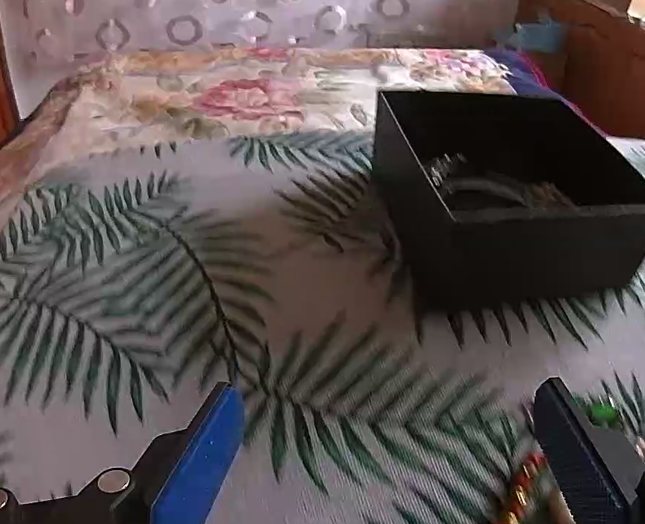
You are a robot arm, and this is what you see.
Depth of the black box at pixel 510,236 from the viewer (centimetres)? 17.5 centimetres
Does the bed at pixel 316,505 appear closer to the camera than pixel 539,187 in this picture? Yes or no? yes
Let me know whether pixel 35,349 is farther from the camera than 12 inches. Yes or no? no
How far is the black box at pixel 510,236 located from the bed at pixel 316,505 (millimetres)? 128 millimetres
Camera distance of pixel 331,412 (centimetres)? 17.2 centimetres
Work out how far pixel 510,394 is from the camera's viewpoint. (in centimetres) 17.4 centimetres
